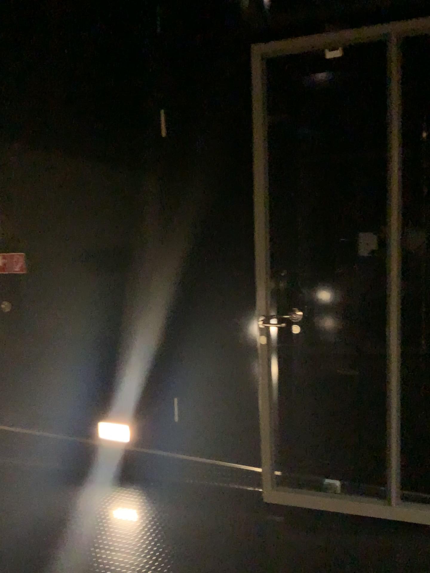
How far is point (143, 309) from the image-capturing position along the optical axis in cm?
321

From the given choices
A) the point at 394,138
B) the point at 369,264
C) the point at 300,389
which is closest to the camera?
the point at 394,138

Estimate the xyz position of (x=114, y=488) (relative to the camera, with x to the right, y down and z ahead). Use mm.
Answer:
(-663, 1381, 3174)

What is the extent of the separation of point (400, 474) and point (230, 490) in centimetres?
101

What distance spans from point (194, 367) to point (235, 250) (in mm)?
814

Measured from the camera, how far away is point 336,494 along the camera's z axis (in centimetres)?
266

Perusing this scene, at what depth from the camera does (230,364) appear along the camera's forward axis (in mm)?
2984

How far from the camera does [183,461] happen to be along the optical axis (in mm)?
3180

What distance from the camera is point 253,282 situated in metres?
2.84

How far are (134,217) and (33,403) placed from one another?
1693 mm

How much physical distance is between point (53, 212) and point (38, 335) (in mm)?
928

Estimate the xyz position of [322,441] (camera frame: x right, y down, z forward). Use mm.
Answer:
(629, 932, 2770)

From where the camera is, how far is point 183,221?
3020 millimetres

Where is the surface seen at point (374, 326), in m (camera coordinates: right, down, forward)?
(0.84, 0.24, 2.50)

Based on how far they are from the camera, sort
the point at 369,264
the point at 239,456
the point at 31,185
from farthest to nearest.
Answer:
the point at 31,185 > the point at 239,456 > the point at 369,264

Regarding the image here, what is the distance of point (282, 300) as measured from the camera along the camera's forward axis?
9.10ft

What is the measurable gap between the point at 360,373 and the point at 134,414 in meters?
1.57

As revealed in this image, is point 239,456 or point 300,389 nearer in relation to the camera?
point 300,389

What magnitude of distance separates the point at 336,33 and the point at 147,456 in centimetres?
282

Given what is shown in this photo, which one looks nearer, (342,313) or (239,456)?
(342,313)

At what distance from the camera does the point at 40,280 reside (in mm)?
3525

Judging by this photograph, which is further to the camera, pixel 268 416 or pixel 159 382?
pixel 159 382

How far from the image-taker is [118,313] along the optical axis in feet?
10.8
